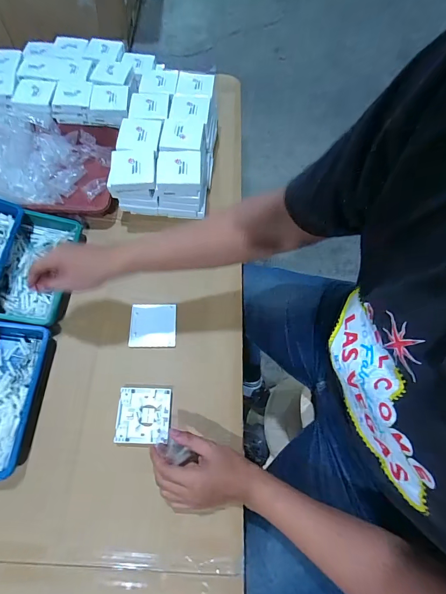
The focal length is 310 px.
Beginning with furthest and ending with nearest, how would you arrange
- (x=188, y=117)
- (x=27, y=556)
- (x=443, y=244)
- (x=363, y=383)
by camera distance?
(x=188, y=117) → (x=27, y=556) → (x=363, y=383) → (x=443, y=244)

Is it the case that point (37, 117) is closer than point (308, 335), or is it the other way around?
point (308, 335)

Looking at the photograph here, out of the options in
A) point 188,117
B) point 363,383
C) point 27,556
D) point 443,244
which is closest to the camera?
point 443,244

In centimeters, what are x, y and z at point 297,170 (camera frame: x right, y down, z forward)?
(42.1, -75.9, 187.8)

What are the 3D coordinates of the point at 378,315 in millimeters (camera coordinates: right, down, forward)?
(157, 18, 339)

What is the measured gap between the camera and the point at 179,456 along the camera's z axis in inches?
19.53

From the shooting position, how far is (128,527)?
0.470 metres

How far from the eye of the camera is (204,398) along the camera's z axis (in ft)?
1.810

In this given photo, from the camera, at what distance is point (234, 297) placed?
2.084ft

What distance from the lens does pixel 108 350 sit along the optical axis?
22.60 inches

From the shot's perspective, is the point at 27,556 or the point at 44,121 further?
the point at 44,121

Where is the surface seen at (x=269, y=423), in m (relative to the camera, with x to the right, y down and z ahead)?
(0.125, 0.370, 0.940)

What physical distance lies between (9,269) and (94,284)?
9.75 inches

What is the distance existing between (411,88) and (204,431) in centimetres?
50.3

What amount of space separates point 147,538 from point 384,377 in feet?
1.359

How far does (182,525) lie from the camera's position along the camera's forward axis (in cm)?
47.6

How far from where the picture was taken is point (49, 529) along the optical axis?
0.447 metres

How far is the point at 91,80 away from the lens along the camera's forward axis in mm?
708

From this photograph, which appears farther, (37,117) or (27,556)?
(37,117)

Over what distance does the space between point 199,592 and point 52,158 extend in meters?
0.865

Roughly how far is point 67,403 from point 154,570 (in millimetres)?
287

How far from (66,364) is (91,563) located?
300 mm

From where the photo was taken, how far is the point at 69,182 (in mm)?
687
